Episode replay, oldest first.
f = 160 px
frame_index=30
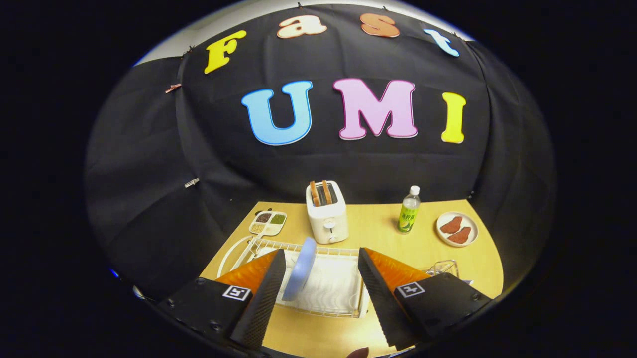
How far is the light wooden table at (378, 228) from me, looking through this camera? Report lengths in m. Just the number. 0.577
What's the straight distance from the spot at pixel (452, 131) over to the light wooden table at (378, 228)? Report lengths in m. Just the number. 0.639
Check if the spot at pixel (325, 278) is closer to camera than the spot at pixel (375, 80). yes
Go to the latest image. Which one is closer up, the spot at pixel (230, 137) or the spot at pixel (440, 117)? spot at pixel (440, 117)
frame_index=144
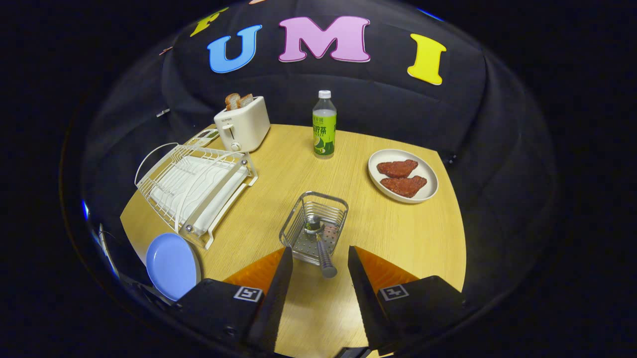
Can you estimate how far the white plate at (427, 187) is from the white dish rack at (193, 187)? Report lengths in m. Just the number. 0.648
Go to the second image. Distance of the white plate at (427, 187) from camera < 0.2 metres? no
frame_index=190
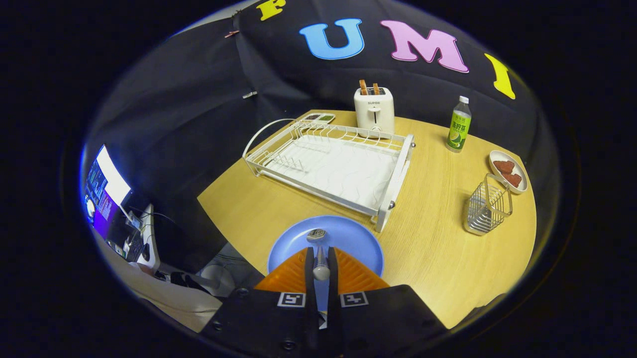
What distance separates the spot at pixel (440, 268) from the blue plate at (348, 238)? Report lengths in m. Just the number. 0.186
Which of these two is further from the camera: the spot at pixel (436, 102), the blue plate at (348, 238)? spot at pixel (436, 102)
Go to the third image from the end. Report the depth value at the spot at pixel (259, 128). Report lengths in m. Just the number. 0.639
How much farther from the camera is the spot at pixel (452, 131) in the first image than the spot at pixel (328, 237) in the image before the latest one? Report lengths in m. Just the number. 0.289
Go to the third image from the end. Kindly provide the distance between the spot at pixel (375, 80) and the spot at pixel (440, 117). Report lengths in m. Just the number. 0.350
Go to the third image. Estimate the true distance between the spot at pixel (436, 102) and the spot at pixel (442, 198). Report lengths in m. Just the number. 0.539
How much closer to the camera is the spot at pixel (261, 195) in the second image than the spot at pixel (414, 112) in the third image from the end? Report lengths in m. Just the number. 0.184
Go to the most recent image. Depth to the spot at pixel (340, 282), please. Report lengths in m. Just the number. 0.087
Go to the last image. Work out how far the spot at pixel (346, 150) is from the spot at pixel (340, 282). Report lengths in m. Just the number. 0.431
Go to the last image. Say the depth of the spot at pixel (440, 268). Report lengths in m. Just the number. 0.190
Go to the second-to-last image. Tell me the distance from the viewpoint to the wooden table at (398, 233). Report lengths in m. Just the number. 0.295
